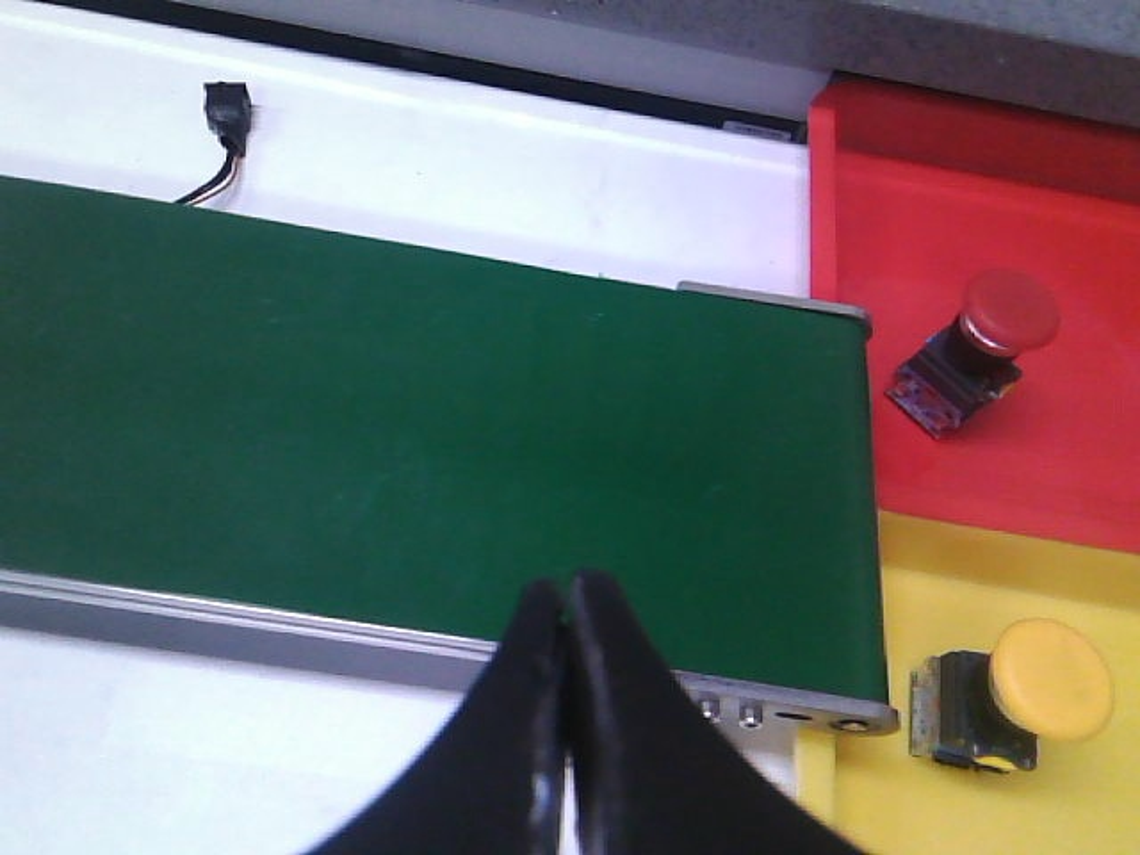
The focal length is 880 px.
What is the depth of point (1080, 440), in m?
0.41
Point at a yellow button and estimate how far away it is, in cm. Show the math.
Position in the image: (1016, 692)
Edges: (1052, 618), (1052, 740)
Size in pixels = 740 - 618 = 122 px
Physical size ≈ 3.7 cm
Depth = focal length * physical size / size in pixels = 880 * 3.7 / 122 = 26.7 cm
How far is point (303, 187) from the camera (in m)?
0.44
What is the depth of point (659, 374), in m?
0.32
